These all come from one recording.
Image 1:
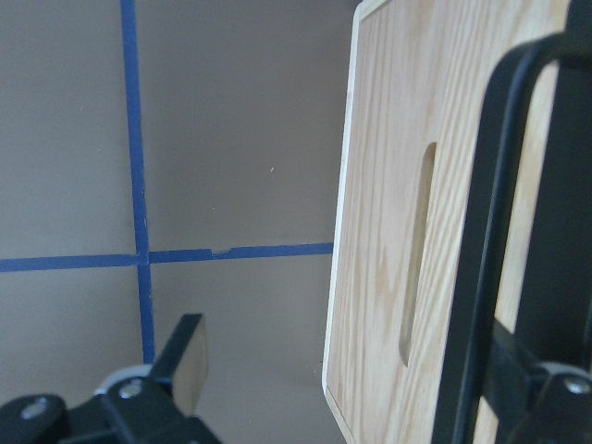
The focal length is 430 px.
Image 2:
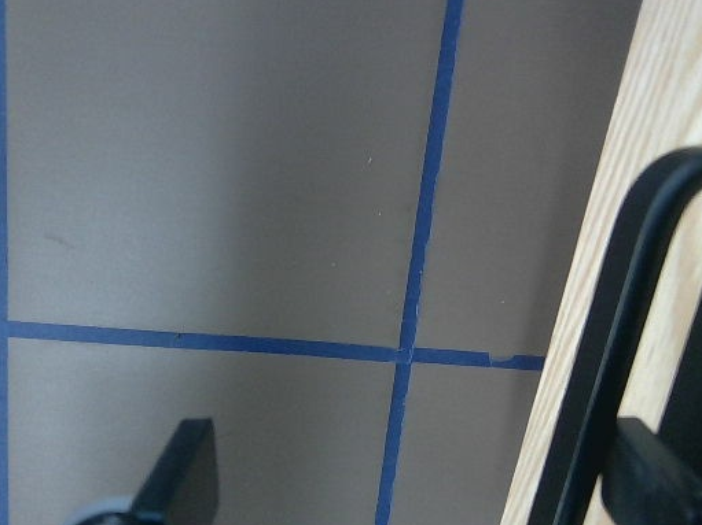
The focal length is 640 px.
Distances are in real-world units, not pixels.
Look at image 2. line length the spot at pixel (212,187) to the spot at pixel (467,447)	23 centimetres
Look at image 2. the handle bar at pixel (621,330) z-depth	13 centimetres
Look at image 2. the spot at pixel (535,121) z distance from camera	38 centimetres
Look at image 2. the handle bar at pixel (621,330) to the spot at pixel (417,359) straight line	28 centimetres
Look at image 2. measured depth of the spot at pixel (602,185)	27 centimetres
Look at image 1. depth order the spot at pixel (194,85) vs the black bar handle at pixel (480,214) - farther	the spot at pixel (194,85)
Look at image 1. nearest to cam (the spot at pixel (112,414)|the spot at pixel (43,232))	the spot at pixel (112,414)
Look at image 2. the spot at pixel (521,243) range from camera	39 centimetres
